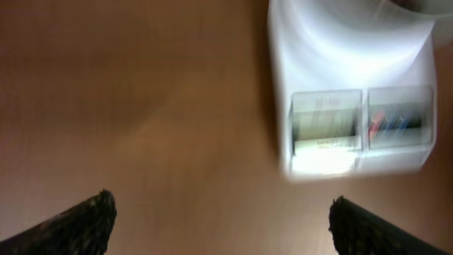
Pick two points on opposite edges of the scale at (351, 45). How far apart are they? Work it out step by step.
Actual size ≈ 15.6 cm
Opposite edges: (274, 89), (436, 89)
Size in the image = 436 − 274 = 162 px
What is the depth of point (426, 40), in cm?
20.9
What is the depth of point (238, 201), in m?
0.205
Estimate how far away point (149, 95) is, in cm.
20.1
